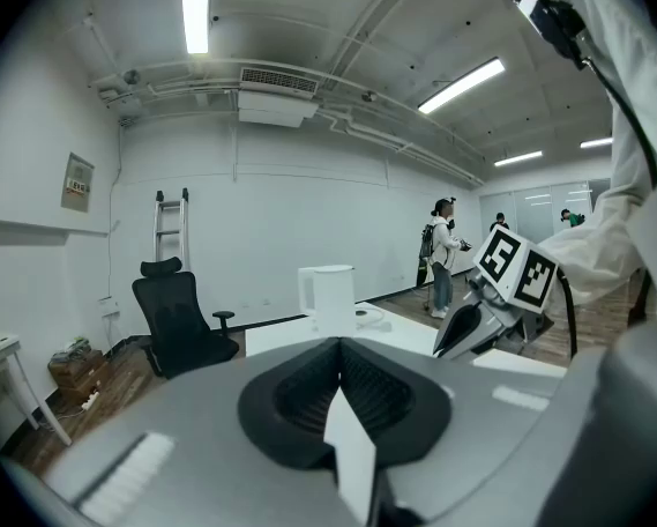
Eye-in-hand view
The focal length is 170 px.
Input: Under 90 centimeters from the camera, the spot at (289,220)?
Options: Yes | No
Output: No
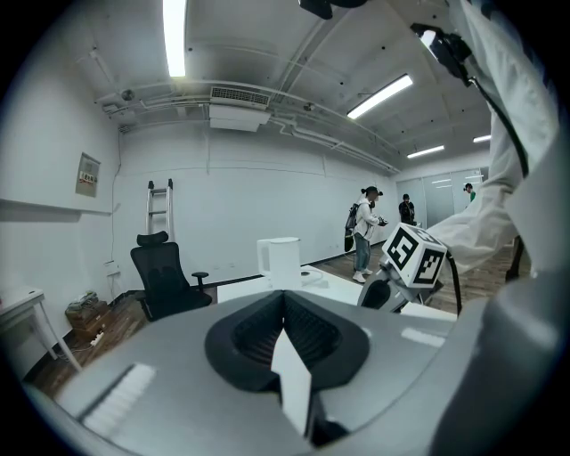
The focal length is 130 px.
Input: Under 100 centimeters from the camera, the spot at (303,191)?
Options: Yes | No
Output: No
